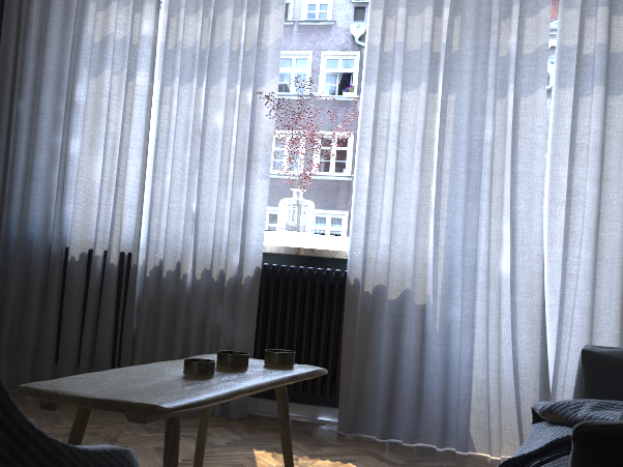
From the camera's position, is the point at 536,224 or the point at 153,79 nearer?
the point at 536,224

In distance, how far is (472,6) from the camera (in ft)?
13.5

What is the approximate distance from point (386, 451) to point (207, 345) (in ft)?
3.50

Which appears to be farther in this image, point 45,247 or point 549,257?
point 45,247

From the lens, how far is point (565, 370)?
3859mm

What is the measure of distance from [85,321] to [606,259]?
8.49 feet

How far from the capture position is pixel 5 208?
498cm

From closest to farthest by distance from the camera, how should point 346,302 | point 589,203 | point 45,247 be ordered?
point 589,203, point 346,302, point 45,247

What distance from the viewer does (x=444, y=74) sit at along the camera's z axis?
4097 mm

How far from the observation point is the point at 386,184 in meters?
4.22

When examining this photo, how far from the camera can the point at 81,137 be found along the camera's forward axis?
15.9ft

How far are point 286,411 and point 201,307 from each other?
242cm

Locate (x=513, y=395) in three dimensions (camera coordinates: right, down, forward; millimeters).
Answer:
(879, 702, 3945)

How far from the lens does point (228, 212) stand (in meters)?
4.49

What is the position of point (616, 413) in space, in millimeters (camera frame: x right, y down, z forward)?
(754, 446, 2230)

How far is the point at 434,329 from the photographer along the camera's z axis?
4.05 metres

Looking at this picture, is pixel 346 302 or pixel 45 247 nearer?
pixel 346 302

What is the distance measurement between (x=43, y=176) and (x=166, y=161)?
712 millimetres

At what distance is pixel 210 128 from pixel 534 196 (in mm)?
1610

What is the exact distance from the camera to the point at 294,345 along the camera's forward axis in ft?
14.3

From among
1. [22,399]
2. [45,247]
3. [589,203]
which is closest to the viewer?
[589,203]

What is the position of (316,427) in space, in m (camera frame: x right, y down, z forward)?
(0.02, 0.91, 4.34)

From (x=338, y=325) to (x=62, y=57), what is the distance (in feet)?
6.71
